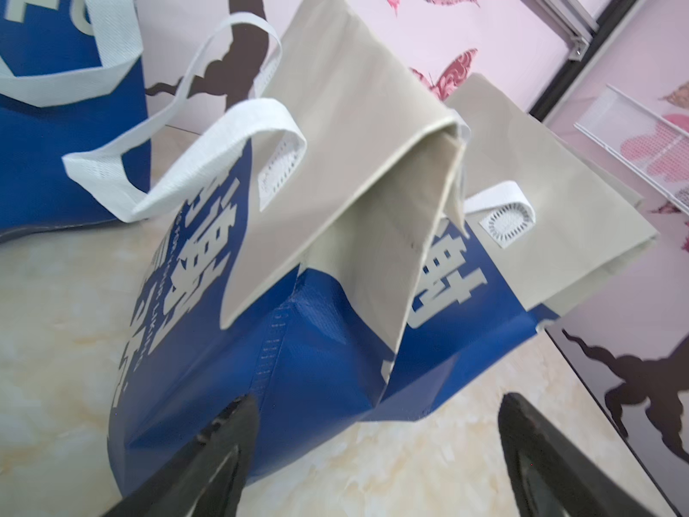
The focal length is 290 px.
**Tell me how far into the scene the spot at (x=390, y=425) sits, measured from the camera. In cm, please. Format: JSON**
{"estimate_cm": 28.9}

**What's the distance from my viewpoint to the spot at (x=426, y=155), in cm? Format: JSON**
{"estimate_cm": 6.4}

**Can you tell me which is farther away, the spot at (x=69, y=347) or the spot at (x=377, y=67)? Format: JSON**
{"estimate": "spot at (x=69, y=347)"}

